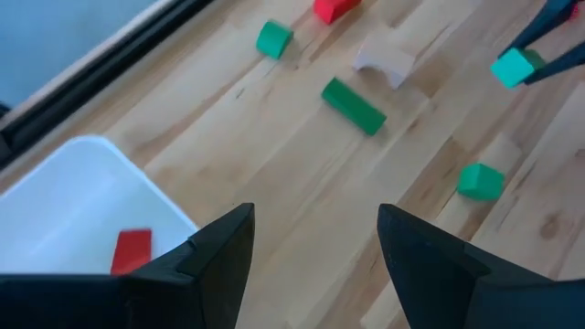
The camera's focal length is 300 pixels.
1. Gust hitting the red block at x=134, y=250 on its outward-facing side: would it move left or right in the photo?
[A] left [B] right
[B]
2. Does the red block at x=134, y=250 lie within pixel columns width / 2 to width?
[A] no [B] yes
[A]
